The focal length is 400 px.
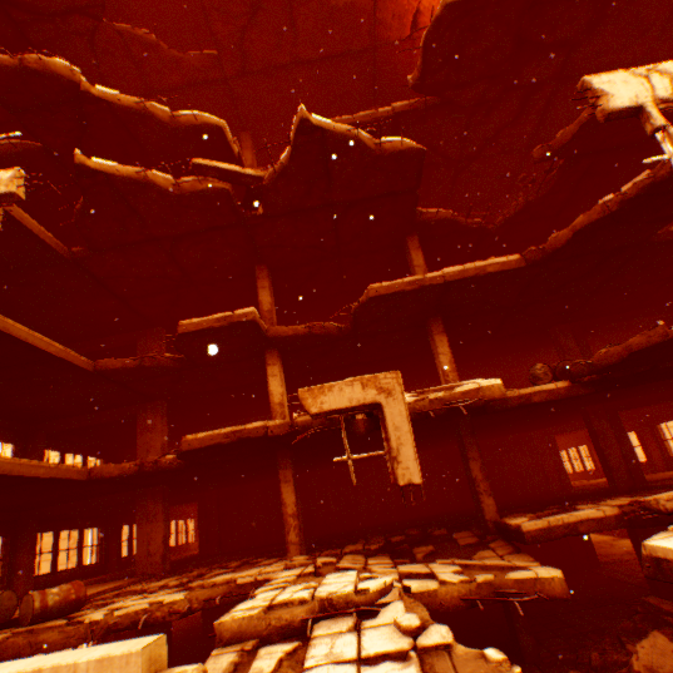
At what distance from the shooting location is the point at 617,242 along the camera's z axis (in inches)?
380

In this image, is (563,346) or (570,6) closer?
(570,6)

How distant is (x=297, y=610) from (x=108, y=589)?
8.46 meters

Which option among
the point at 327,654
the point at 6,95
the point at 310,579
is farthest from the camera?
the point at 6,95

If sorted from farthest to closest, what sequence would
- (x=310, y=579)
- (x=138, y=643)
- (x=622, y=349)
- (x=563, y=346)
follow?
(x=563, y=346) → (x=622, y=349) → (x=310, y=579) → (x=138, y=643)

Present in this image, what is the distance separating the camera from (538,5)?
10113 millimetres

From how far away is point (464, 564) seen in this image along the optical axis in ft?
24.0

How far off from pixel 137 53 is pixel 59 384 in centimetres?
1029

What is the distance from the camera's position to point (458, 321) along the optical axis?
12805 millimetres

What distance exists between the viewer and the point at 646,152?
1152cm

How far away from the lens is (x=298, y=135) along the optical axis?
925 cm

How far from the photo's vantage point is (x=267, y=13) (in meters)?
12.3

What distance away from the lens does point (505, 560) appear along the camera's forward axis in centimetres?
765

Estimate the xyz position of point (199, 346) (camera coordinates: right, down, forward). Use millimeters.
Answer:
(-3821, 313, 11252)

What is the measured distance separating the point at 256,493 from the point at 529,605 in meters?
11.3

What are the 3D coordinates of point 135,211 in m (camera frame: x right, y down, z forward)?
(-5.13, -3.17, 10.46)

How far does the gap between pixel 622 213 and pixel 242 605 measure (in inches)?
383

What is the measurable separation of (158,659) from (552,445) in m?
18.1

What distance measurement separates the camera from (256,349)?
1205 centimetres

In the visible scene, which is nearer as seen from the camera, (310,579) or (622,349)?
(310,579)

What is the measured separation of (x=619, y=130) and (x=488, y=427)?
9541mm

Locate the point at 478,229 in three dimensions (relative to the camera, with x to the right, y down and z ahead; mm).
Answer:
(4778, -3546, 13669)

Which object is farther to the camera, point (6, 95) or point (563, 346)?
point (563, 346)
